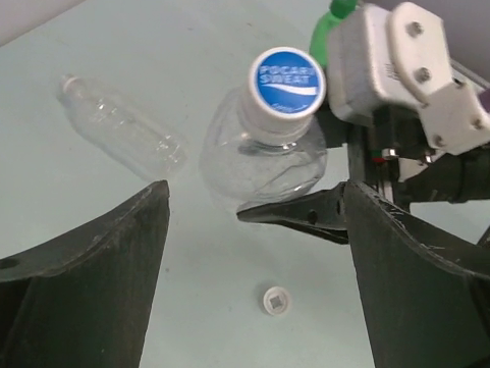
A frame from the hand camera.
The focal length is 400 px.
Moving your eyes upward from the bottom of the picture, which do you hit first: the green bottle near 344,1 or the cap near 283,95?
the cap

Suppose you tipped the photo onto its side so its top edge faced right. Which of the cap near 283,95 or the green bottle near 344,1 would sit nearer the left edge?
the cap

